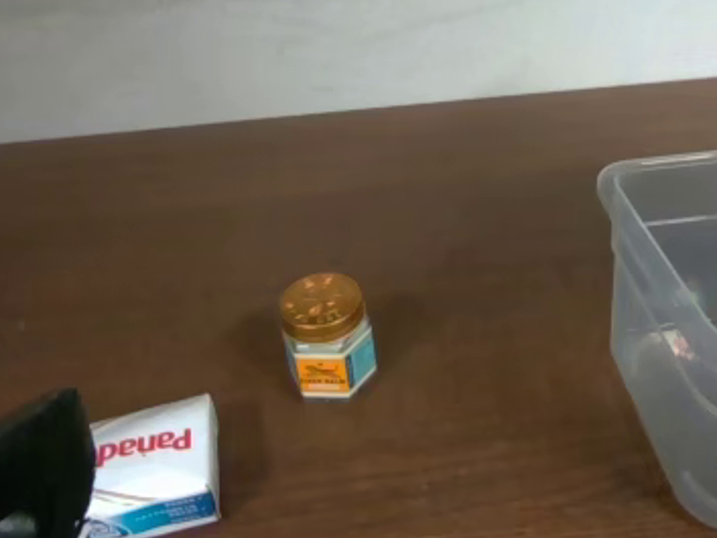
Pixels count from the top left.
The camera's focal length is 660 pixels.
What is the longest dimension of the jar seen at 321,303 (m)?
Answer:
around 0.060m
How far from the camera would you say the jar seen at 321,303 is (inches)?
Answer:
around 11.8in
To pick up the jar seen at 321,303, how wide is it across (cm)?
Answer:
around 3.8cm
